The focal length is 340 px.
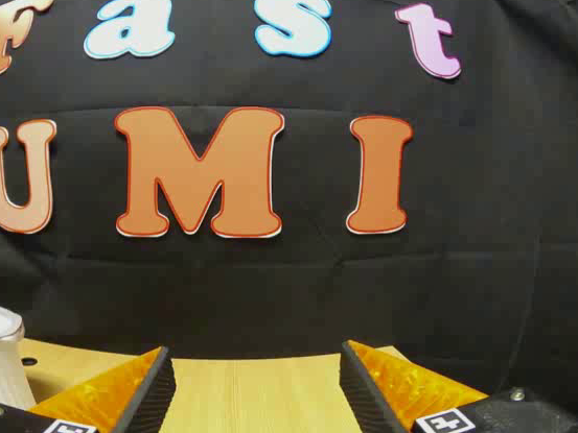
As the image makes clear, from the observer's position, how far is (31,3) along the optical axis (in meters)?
0.496

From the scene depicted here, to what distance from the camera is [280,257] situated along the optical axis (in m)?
0.720

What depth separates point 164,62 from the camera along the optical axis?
0.610m

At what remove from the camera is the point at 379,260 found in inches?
30.70

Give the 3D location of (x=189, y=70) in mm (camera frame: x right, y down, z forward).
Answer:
(-202, -352, 624)

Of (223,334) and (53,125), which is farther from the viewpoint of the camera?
(223,334)

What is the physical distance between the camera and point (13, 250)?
591 millimetres

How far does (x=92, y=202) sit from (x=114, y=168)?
0.320 ft

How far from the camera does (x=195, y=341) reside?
723mm

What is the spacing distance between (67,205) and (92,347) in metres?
0.423

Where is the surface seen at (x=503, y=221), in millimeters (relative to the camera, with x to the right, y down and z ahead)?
(602, 24, 797)

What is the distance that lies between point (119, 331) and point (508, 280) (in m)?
1.040

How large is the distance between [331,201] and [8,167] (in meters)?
0.743

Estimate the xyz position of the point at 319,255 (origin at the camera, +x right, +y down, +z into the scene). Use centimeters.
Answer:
(6.9, 9.8, 73.9)

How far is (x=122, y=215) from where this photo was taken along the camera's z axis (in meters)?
0.623

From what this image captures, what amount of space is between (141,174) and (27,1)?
677 mm

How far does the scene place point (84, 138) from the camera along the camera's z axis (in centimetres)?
58.3

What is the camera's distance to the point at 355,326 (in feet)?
2.611

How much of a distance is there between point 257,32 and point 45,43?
0.518 meters
